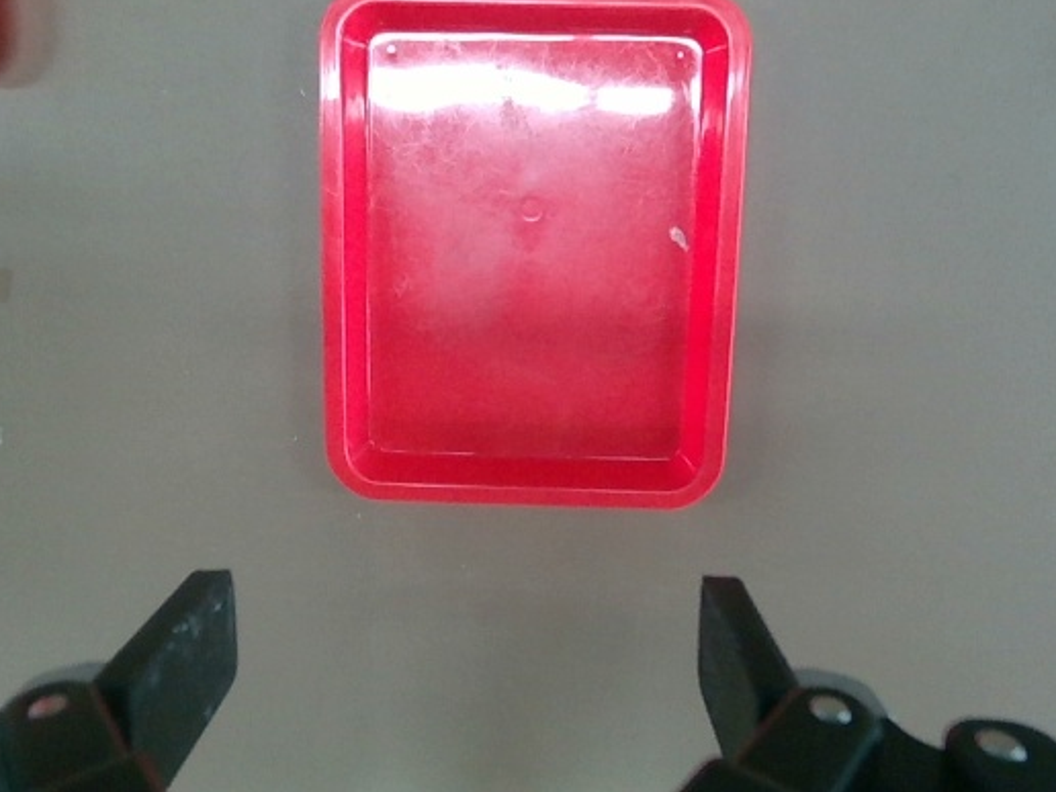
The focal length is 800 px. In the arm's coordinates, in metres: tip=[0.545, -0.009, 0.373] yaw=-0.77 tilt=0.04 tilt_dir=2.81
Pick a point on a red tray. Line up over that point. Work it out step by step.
Red tray: at (535, 144)
Where the gripper would land: (527, 320)
Gap right in the image ≈ 0.006 m
Gap up in the image ≈ 0.117 m
Image right, in the arm's axes = (cos(yaw), sin(yaw)) = (cos(-0.77), sin(-0.77)) = (0.718, -0.696)
Image up, in the arm's axes = (-sin(yaw), cos(yaw)) = (0.696, 0.718)
Move = gap right * image right + gap up * image up = 0.006 * (0.718, -0.696) + 0.117 * (0.696, 0.718) = (0.086, 0.080) m
New position = tip + move = (0.545, -0.009) + (0.086, 0.080) = (0.631, 0.071) m
Length of the move = sqrt(0.086^2 + 0.080^2) = 0.117 m
Lined up before moving (within 0.02 m)? 0.117 >= 0.02, so no
